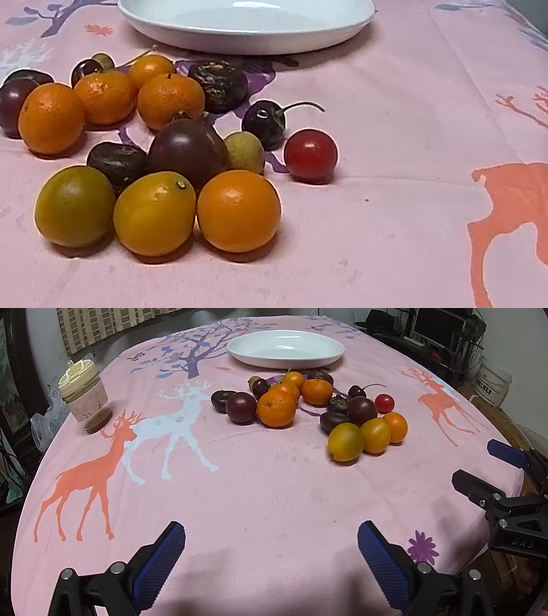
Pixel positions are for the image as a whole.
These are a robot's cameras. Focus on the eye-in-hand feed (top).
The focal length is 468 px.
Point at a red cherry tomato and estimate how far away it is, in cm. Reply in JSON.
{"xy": [310, 155], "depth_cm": 24.8}
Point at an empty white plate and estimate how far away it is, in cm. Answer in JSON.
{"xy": [246, 9], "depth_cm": 48.1}
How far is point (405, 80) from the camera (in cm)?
36.8
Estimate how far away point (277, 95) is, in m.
0.336
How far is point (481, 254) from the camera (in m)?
0.223
